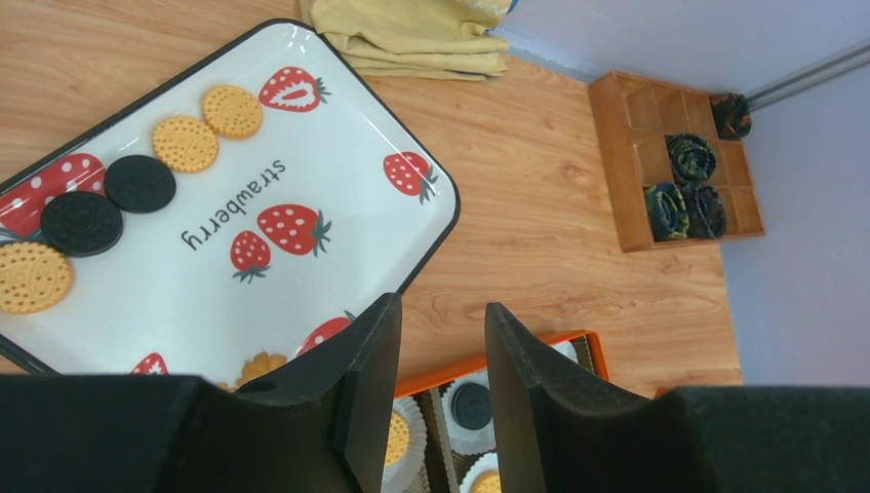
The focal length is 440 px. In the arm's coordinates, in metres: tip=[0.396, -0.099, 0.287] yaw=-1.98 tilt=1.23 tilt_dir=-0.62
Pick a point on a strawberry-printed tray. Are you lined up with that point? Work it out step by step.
Strawberry-printed tray: pixel (294, 231)
Where the gripper would land if lowered straight down: (282, 351)
Gap right in the picture ≈ -0.003 m
Gap up in the picture ≈ 0.105 m
Picture right, in the arm's axes = (cos(yaw), sin(yaw)) = (cos(-1.98), sin(-1.98)) = (-0.398, -0.917)
Picture up, in the arm's axes = (-sin(yaw), cos(yaw)) = (0.917, -0.398)
Move = gap right × picture right + gap up × picture up = -0.003 × (-0.398, -0.917) + 0.105 × (0.917, -0.398) = (0.097, -0.039) m
Goal = tip + move = (0.396, -0.099) + (0.097, -0.039) = (0.493, -0.138) m
Length of the move = √(0.097² + (-0.039)²) = 0.105 m
Lined up (within 0.02 m)? 0.105 ≥ 0.02, so no
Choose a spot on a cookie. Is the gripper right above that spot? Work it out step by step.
Cookie: pixel (34, 266)
Where the gripper would land if lowered straight down: (282, 351)
Gap right in the picture ≈ -0.170 m
Gap up in the picture ≈ 0.045 m
Picture right, in the arm's axes = (cos(yaw), sin(yaw)) = (cos(-1.98), sin(-1.98)) = (-0.398, -0.917)
Picture up, in the arm's axes = (-sin(yaw), cos(yaw)) = (0.917, -0.398)
Move = gap right × picture right + gap up × picture up = -0.170 × (-0.398, -0.917) + 0.045 × (0.917, -0.398) = (0.109, 0.138) m
Goal = tip + move = (0.396, -0.099) + (0.109, 0.138) = (0.505, 0.039) m
Length of the move = √(0.109² + 0.138²) = 0.176 m
Lined up (within 0.02 m)? 0.176 ≥ 0.02, so no
